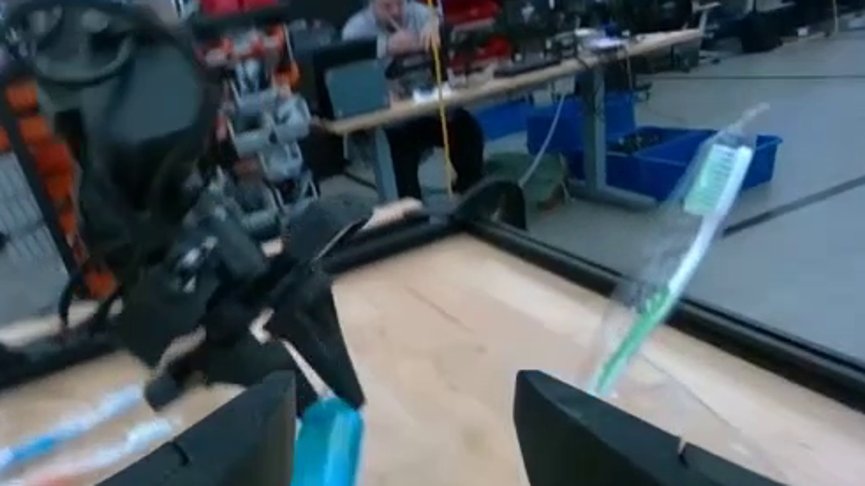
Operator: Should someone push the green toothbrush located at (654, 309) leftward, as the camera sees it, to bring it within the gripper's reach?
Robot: yes
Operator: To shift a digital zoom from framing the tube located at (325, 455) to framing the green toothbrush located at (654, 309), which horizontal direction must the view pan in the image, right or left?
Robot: right
